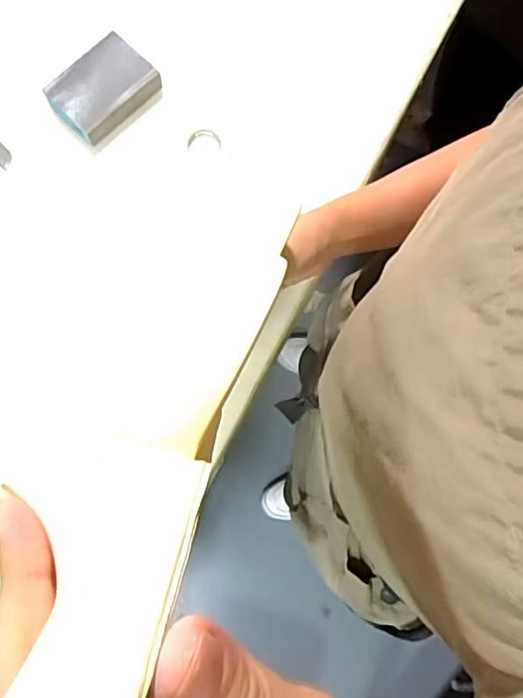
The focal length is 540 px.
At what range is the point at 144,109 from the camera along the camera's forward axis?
1.729ft

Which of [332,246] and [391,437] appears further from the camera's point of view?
[332,246]

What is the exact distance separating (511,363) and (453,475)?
1.68 inches

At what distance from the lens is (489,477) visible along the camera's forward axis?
175 mm

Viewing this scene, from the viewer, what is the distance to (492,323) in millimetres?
185

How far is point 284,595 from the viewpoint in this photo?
1243 millimetres

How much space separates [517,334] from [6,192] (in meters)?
0.50

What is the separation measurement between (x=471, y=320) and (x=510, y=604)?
0.293 feet

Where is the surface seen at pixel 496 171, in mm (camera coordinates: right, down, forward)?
(89, -68, 203)

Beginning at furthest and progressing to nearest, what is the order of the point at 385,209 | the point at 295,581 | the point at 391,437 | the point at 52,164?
1. the point at 295,581
2. the point at 52,164
3. the point at 385,209
4. the point at 391,437

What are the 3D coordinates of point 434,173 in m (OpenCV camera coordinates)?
(0.130, -0.132, 0.402)

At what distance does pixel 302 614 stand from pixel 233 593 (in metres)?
0.17

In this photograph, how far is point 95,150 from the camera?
520 mm

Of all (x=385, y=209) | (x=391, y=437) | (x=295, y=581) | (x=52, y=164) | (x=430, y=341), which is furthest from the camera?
(x=295, y=581)

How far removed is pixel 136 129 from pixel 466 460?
0.48 metres

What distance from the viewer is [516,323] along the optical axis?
17.6cm

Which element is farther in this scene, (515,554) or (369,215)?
(369,215)

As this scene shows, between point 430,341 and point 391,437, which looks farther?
point 391,437

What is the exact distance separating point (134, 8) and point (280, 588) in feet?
3.76

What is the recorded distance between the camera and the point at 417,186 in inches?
16.00

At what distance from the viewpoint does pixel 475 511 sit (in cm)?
17.9

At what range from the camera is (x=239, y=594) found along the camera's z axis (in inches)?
47.59

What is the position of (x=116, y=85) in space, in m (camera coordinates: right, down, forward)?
(-0.144, -0.261, 0.512)
